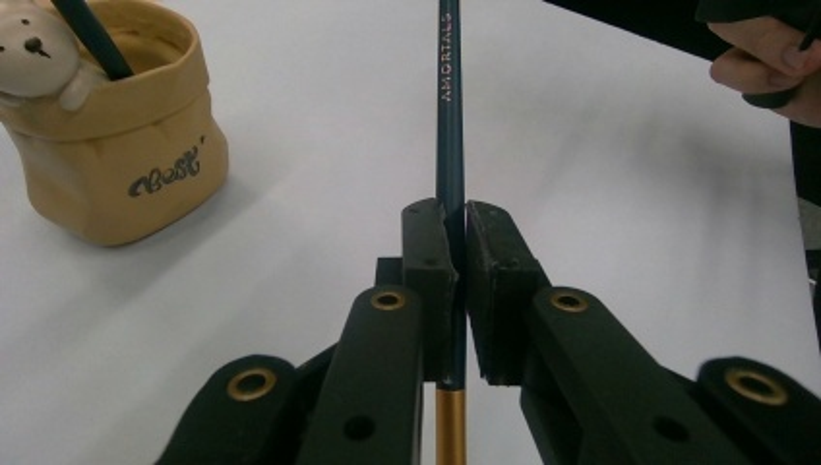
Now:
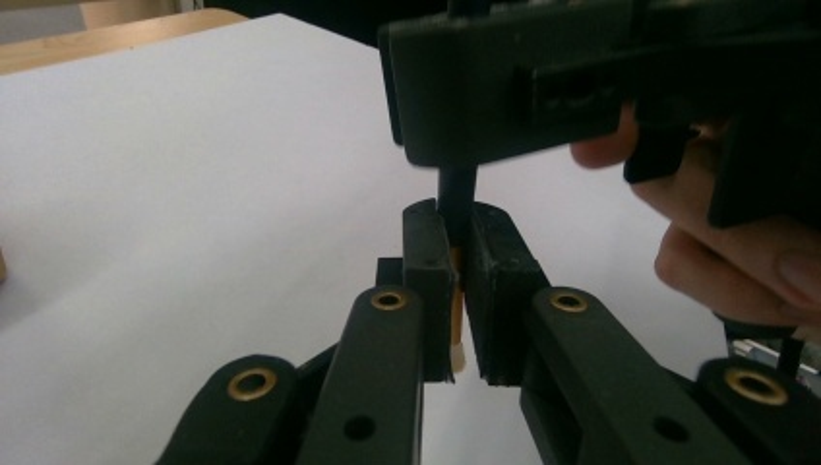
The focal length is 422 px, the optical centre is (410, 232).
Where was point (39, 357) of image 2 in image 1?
[273, 233]
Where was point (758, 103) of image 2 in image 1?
out of view
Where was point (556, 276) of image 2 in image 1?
[652, 185]
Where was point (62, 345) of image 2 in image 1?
[285, 226]
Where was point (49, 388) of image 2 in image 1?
[288, 254]
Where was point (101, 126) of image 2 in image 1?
[244, 52]
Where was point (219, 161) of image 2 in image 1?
[350, 83]
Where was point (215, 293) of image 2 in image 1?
[382, 191]
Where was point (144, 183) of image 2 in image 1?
[296, 101]
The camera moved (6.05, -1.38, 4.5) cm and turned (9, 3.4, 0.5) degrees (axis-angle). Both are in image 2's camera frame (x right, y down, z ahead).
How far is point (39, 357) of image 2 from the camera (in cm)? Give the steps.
In image 1: (273, 233)
Lens distortion: small
Without the rotation = (273, 233) rotated by (-9, -3.4, -0.5) degrees = (243, 302)
Disparity in x = 243 - 39 = 204 px
Pixels from centre = 243 - 410 = -167 px
Depth = (focal length · move right - pixels from centre · move ahead) / disparity = (422 · 6.05 - (-167) · 4.5) / 204 = (2553.1 - (-751.5)) / 204 = 3304.6 / 204 = 16.2 cm
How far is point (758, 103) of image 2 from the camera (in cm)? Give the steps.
In image 1: out of view, so can't triangulate
Estimated depth ≈ 7.6 cm
